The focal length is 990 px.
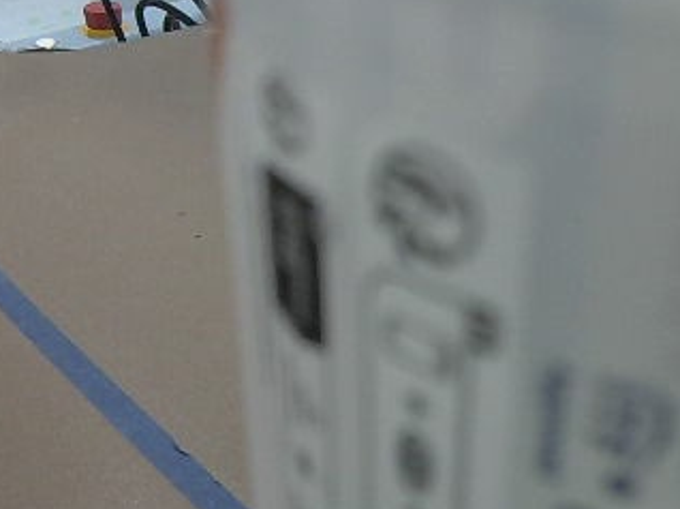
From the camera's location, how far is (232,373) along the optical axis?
33.4 cm

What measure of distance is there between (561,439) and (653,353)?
1.2 centimetres

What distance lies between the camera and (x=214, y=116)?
0.505m

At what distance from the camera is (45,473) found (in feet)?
0.981

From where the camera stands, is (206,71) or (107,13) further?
(107,13)

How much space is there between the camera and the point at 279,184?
0.113m

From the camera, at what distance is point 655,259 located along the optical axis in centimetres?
8.6

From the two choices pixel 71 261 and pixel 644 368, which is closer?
pixel 644 368

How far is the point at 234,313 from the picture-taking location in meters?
0.361

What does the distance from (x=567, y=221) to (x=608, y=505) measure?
2.7 cm

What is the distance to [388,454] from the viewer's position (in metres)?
0.104

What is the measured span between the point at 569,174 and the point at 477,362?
2.0cm

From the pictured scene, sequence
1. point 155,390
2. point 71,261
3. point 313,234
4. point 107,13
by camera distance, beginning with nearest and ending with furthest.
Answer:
point 313,234 < point 155,390 < point 71,261 < point 107,13

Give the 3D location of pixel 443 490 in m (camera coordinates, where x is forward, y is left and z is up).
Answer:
(0.100, -0.010, -0.024)

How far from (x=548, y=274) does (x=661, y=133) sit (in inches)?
0.64

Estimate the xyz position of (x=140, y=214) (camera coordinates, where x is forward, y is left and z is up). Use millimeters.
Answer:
(424, 82, 17)

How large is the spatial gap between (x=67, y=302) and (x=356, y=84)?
289mm

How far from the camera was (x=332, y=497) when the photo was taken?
11.4 centimetres

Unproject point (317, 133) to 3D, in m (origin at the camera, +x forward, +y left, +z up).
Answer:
(0.106, 0.002, 0.013)

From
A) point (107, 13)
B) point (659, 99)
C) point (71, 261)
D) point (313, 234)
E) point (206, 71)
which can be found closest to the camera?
point (659, 99)

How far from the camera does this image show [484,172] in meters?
0.093
